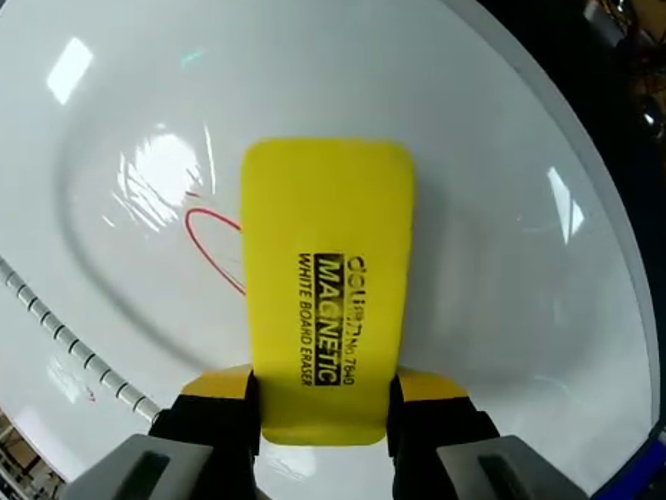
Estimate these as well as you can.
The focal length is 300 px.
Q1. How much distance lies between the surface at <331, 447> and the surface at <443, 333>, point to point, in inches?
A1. That's roughly 3 in.

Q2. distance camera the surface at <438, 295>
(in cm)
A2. Depth: 12 cm.

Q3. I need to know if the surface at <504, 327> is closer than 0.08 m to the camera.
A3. No

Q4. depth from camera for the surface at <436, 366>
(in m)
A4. It's roughly 0.12 m from the lens.

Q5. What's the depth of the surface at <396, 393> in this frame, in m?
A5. That's 0.09 m.

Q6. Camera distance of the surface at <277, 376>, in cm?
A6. Estimated at 9 cm.

